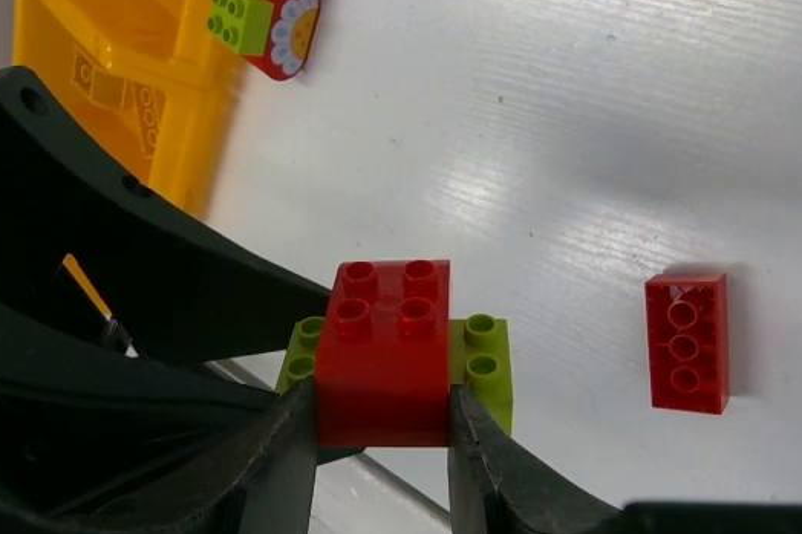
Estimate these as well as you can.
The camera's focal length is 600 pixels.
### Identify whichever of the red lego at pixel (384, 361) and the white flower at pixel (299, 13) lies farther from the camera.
The white flower.

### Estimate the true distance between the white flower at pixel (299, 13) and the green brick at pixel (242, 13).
41 mm.

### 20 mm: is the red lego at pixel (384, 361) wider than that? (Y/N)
Y.

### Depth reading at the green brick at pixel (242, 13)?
344 mm.

